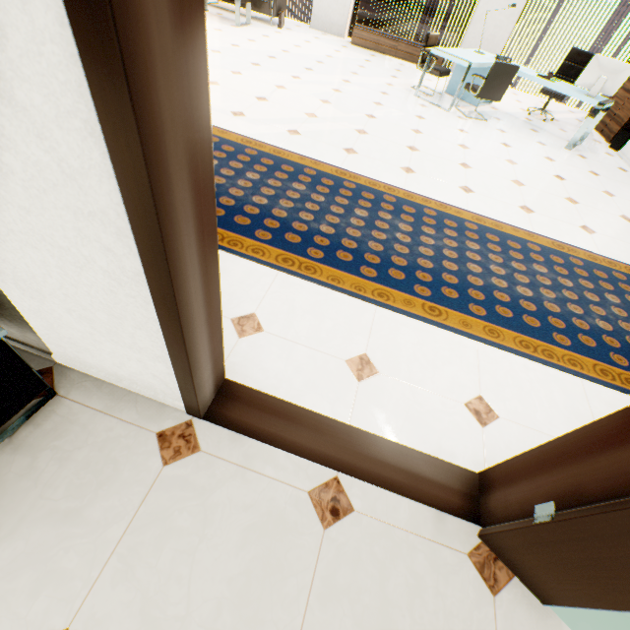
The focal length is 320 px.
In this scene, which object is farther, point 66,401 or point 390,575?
point 66,401

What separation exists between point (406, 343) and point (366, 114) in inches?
172

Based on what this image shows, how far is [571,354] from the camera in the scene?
2320mm

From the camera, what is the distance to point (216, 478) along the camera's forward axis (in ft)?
4.57

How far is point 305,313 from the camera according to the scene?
2100 millimetres

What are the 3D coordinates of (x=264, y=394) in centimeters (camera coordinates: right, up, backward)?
(-27, -42, -168)

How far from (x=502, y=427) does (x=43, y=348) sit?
8.15 feet

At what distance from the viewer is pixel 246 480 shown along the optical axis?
4.63 ft

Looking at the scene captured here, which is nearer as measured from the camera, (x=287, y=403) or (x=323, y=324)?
(x=287, y=403)

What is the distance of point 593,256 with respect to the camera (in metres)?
3.35

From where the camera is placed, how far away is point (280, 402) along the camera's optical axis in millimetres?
1670

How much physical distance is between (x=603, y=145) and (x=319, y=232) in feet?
25.1

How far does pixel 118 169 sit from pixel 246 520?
135 cm

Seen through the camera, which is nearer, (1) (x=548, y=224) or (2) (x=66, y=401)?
(2) (x=66, y=401)

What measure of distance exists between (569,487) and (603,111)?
7.79 m

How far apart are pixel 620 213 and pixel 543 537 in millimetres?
5109

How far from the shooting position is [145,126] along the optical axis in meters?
0.56

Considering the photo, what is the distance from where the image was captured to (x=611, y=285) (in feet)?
9.98

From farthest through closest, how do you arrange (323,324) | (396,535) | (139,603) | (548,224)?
(548,224), (323,324), (396,535), (139,603)

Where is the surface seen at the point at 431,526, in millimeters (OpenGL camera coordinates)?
(532, -963, -1437)

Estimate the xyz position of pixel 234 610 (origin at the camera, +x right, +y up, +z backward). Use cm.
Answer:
(-29, -107, -114)

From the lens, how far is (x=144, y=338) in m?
1.15

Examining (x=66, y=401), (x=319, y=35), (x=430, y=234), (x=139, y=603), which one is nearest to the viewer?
(x=139, y=603)
